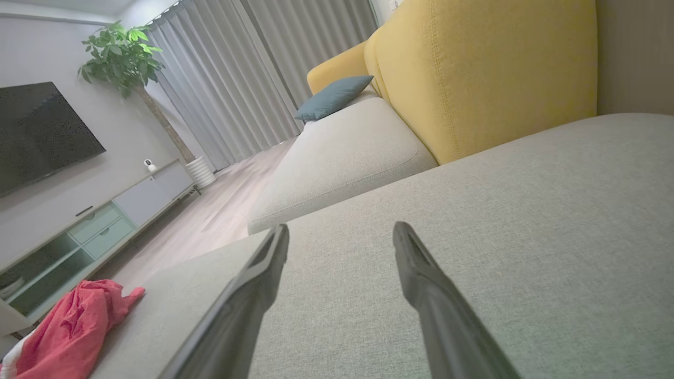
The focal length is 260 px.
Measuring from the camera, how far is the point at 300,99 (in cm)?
367.0

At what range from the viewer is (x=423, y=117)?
647 millimetres

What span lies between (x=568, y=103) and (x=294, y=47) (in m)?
3.604

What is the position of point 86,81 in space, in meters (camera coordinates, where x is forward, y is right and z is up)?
(2.578, -2.625, 1.350)

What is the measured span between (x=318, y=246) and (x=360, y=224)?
0.069 m

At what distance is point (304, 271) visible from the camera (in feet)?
1.130

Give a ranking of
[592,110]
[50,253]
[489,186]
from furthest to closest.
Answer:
[50,253] → [592,110] → [489,186]

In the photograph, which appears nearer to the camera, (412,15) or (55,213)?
(412,15)

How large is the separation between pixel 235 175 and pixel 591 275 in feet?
11.485

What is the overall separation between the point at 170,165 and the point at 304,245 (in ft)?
10.221

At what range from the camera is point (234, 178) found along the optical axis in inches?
124.85

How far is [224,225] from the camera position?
186.9 centimetres

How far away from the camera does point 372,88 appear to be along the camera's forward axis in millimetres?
1898

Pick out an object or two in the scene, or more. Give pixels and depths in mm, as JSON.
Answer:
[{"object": "TV cabinet", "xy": [79, 231], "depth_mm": 1858}]

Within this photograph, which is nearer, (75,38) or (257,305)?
(257,305)

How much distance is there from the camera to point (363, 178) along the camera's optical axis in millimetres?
656

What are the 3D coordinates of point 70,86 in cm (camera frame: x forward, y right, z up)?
(241.1, -263.5, 122.6)

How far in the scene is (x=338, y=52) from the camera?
3362mm
